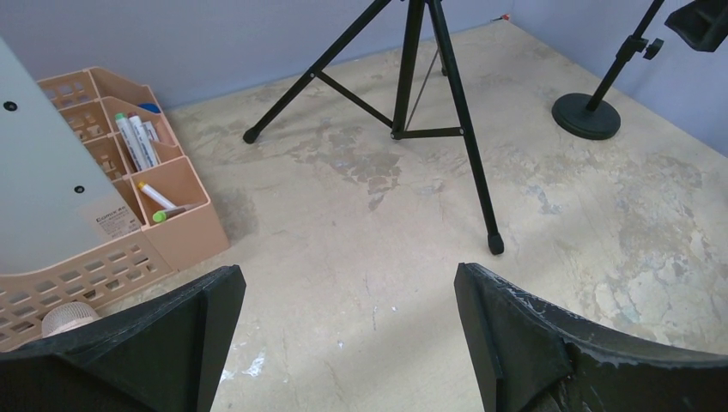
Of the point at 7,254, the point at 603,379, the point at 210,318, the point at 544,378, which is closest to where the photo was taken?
the point at 603,379

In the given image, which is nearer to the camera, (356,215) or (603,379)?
(603,379)

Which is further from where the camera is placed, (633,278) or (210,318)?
(633,278)

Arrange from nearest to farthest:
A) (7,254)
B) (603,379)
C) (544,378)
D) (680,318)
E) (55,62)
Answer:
(603,379)
(544,378)
(7,254)
(680,318)
(55,62)

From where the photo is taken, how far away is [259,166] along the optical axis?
0.537m

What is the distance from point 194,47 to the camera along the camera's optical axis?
58.5cm

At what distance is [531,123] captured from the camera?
0.632m

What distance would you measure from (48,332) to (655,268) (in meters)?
0.673

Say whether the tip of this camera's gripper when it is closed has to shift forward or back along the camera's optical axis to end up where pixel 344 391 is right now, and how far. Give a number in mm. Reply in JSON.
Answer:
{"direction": "forward", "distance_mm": 212}

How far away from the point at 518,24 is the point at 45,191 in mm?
969

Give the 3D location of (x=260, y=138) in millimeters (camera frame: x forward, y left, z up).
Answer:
(573, 170, 110)

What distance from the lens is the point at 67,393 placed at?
2.53 inches

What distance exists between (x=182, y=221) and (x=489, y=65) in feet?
2.092

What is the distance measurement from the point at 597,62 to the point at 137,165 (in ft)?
2.831

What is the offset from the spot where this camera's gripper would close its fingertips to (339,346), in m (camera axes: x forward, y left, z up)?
(0.239, 0.024, -0.119)

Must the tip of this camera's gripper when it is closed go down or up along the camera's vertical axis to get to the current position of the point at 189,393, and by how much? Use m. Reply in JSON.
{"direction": "down", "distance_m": 0.028}

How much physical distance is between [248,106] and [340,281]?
36.0 centimetres

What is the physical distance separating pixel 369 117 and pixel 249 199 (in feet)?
0.808

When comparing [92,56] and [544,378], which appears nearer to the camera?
[544,378]

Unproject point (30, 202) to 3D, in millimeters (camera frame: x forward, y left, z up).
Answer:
(328, 305, 7)

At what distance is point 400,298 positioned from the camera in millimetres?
424

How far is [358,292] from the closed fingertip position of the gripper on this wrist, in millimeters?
286

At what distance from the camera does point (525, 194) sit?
53.0 cm

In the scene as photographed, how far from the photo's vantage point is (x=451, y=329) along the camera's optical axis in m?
0.405

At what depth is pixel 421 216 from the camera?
49.6 centimetres

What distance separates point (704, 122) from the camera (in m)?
0.647

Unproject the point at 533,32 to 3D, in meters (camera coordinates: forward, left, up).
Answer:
(0.866, -0.389, 0.420)
